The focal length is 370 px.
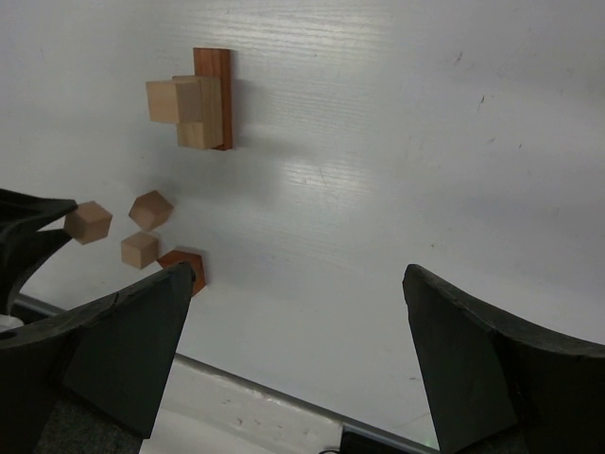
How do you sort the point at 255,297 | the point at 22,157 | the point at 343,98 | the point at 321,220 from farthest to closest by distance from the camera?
the point at 22,157, the point at 255,297, the point at 321,220, the point at 343,98

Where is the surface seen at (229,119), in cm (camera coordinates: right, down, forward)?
(-7.6, -9.9, 34.9)

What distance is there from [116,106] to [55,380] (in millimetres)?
399

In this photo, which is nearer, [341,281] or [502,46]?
[502,46]

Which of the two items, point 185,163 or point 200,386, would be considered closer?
point 185,163

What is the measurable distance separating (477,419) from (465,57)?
257 mm

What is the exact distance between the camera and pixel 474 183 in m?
0.296

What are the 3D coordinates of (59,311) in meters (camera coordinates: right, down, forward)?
(-0.411, 0.142, 0.602)

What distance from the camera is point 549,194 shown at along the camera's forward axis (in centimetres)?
27.9

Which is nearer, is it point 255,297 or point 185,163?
point 185,163

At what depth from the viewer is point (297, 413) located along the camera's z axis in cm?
47.2

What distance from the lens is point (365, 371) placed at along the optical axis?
411 millimetres

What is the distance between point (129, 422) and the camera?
0.100 m

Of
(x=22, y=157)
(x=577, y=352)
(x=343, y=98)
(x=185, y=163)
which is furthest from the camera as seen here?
(x=22, y=157)

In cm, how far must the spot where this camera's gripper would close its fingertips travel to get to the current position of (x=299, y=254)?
23.6

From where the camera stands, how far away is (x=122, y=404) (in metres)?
0.096

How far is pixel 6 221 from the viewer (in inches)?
11.86

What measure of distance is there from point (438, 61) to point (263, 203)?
20.3cm

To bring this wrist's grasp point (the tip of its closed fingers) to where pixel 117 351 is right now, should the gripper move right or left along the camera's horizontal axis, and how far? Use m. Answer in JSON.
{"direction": "left", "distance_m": 0.044}

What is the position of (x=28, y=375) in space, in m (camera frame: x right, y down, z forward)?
(-0.049, 0.026, 0.064)

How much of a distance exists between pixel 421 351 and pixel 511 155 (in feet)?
0.700

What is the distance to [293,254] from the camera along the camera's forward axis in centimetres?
38.7

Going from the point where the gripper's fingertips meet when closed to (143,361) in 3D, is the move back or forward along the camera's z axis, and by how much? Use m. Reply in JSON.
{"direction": "back", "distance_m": 0.042}

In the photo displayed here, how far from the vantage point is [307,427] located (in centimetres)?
47.4

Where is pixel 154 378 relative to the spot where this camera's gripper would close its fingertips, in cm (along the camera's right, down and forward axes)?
(-4.3, 2.9, -3.4)

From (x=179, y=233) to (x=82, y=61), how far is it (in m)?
0.209
